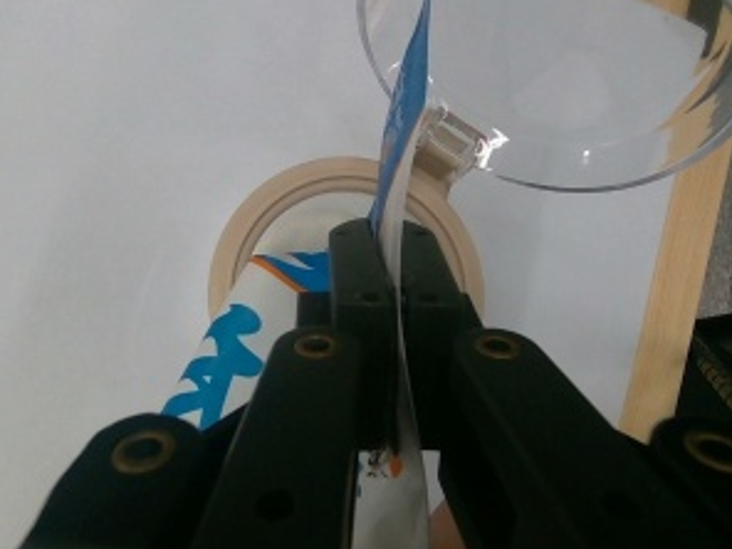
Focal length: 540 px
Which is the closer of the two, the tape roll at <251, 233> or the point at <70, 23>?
The tape roll at <251, 233>
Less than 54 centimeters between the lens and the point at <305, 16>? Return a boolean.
True
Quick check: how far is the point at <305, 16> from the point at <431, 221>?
15.4 centimeters
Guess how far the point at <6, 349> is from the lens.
21.5 centimeters
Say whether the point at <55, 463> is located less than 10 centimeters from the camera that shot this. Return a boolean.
False
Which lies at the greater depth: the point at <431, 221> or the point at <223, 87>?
The point at <223, 87>
